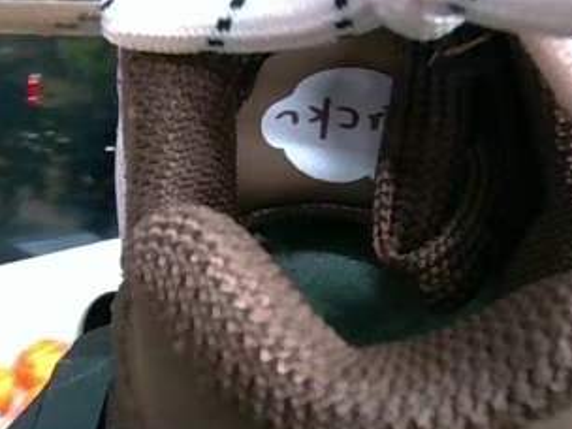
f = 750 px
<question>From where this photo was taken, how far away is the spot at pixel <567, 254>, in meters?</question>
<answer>0.061 m</answer>
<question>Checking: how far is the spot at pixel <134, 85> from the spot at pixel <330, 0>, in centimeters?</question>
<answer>2.2 cm</answer>
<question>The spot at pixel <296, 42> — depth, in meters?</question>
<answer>0.066 m</answer>
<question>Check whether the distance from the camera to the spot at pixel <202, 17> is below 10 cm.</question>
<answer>yes</answer>
